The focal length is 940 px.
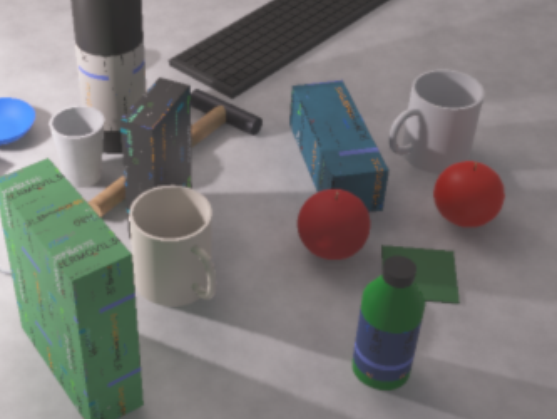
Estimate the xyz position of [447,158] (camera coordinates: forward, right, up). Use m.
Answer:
(1.238, 0.210, 0.065)

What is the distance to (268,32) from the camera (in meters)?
1.466

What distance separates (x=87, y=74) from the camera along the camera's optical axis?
1176 mm

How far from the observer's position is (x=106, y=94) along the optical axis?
118.8 centimetres

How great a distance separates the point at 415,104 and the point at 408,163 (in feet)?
0.291

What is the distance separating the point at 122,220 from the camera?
115.8 cm

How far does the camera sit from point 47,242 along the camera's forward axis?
816 mm

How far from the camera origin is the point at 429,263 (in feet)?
3.698

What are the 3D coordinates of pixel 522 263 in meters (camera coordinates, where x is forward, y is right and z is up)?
(1.140, 0.275, -0.062)

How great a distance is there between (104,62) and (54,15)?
412mm

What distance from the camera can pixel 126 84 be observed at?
3.891 ft

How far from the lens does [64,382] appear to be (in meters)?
0.947

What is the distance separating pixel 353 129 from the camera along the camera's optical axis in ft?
3.959

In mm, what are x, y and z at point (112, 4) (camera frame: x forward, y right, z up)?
(1104, -195, 244)
